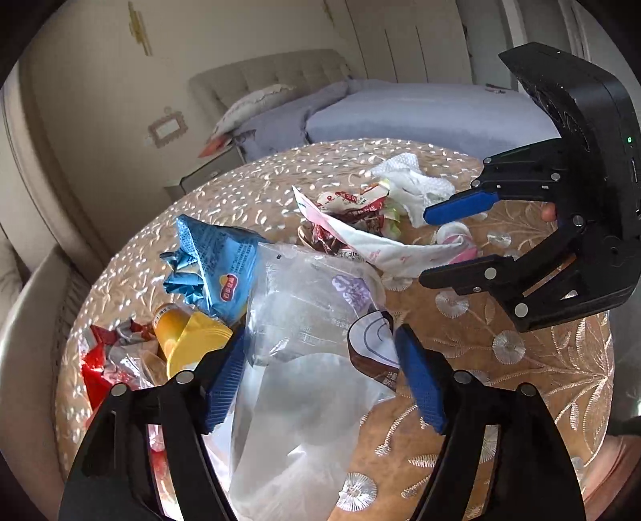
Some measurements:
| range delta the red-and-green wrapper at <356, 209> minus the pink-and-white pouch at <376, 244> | 0.040 m |
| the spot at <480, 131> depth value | 0.611 m |
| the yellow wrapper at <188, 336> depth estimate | 0.123 m |
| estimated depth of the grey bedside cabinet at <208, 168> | 1.304 m |
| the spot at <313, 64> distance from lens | 1.868 m |
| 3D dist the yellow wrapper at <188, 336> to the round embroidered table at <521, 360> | 0.203 m |
